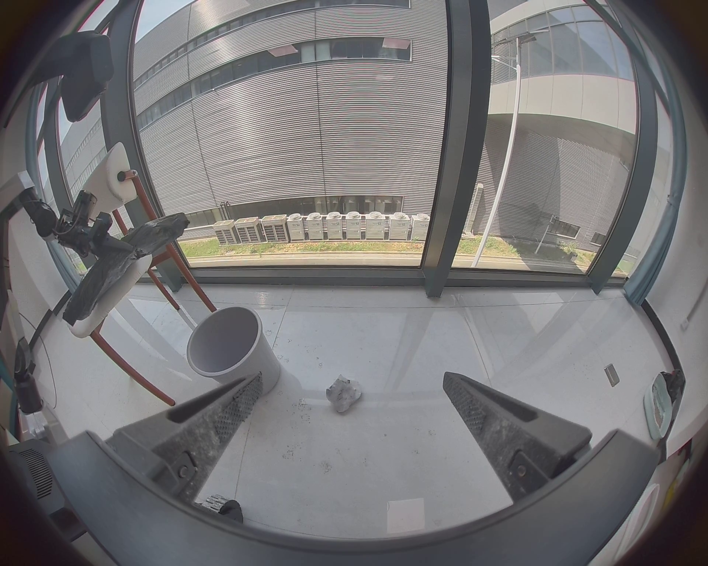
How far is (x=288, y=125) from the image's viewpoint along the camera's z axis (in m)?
0.558

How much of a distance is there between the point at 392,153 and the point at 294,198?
434mm

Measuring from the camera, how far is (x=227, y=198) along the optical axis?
0.738 metres

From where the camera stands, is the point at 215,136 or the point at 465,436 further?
the point at 215,136

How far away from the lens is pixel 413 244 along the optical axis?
875 mm

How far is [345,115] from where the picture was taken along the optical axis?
54.1 centimetres

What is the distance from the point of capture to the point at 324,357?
0.656m

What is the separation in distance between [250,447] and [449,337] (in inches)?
31.17

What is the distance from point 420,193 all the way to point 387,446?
89.6 centimetres

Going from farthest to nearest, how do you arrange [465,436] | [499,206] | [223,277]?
[223,277]
[499,206]
[465,436]

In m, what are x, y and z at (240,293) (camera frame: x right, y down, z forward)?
(-0.588, 0.048, 0.909)

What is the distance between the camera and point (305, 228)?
33.22 inches

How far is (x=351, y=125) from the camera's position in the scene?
1.848 ft

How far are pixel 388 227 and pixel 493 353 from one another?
691 mm

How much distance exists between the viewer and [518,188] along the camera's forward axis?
0.649 metres

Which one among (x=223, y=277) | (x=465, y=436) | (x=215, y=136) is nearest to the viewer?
(x=465, y=436)

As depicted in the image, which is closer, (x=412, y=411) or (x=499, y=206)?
(x=412, y=411)

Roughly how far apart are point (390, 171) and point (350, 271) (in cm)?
48.1

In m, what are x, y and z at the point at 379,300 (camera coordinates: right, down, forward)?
(0.121, 0.073, 0.866)

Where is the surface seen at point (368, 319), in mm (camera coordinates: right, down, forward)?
(61, 147, 782)

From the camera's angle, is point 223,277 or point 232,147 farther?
point 223,277

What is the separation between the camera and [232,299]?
0.878m

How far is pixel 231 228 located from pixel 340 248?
1.859 ft
